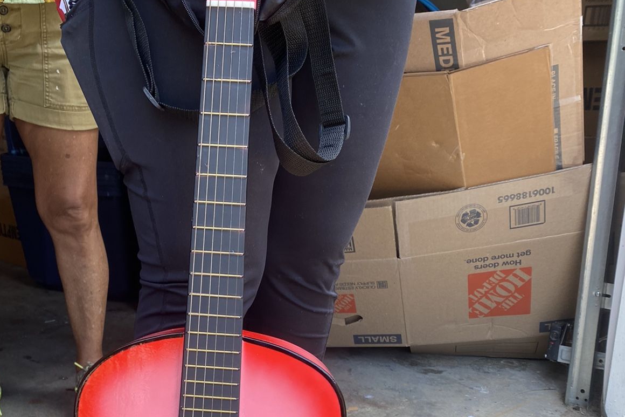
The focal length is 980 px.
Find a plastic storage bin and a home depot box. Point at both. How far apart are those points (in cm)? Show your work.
Plastic storage bin: at (108, 226), depth ≈ 257.1 cm
Home depot box: at (493, 264), depth ≈ 200.4 cm
Gap in the image plane ≈ 87.1 cm
Depth gap = 257.1 − 200.4 = 56.7 cm
Distance = √(gap in the image plane² + depth gap²) = √(87.1² + 56.7²) = 103.9 cm
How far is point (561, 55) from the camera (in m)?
1.863
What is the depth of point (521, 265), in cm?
199.0
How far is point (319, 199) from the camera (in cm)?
124.1
